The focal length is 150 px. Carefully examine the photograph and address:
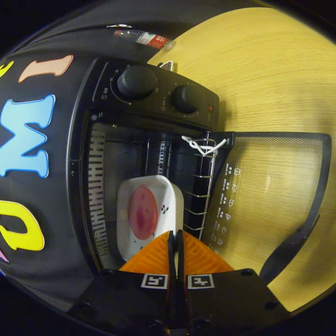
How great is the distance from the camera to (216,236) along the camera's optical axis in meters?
0.192

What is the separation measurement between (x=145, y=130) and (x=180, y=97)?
0.054 meters

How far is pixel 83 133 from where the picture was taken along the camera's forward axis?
0.116 m

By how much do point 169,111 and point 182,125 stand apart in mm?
24

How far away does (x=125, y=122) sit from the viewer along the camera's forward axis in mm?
133

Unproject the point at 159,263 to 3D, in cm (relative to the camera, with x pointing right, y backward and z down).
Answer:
(-0.7, -8.2, 7.4)

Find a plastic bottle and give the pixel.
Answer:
(145, 38)

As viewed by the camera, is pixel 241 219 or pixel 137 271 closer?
pixel 137 271

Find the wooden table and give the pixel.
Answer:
[287,69]

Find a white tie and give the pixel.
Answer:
[203, 149]

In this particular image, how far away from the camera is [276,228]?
0.412 ft

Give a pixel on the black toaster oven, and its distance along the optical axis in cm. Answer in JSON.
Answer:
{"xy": [156, 95], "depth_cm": 13.3}

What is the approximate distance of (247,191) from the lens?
16.7 cm

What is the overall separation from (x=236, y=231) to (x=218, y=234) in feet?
0.097

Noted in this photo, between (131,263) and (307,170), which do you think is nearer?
(131,263)

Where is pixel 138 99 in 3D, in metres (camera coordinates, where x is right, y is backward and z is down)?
(-0.028, -0.124, -0.073)

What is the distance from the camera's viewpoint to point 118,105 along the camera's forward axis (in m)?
0.117

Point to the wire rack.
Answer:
(199, 187)

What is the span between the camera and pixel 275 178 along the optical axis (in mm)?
140

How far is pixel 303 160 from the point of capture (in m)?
0.112

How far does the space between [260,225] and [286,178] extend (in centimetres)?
7.3

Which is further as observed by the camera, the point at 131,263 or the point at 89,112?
the point at 89,112

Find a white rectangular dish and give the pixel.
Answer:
[132,193]
